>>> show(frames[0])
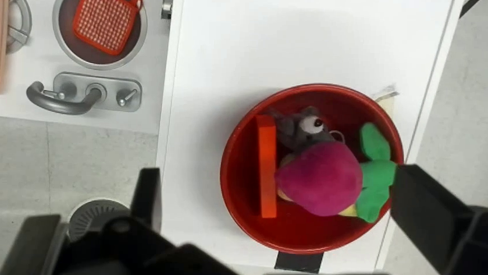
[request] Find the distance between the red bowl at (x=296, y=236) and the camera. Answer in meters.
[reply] about 0.414 m
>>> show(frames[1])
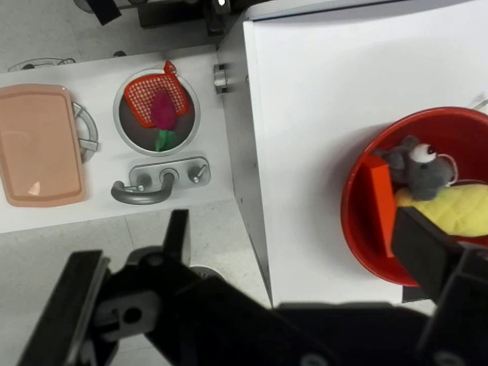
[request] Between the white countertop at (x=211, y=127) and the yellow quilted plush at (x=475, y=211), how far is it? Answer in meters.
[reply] about 0.497 m
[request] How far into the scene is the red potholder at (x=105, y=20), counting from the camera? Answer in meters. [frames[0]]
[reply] about 0.747 m
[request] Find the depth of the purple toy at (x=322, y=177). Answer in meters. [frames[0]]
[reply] about 0.337 m
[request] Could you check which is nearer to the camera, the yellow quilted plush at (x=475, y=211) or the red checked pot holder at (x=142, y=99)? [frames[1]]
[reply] the yellow quilted plush
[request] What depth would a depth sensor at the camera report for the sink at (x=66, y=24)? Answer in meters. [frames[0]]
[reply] about 0.736 m
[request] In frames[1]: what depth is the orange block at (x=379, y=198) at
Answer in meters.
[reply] about 0.316 m
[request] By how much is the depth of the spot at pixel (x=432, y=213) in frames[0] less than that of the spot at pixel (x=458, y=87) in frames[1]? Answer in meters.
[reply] 0.216 m
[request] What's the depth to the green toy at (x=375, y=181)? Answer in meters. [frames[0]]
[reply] about 0.375 m
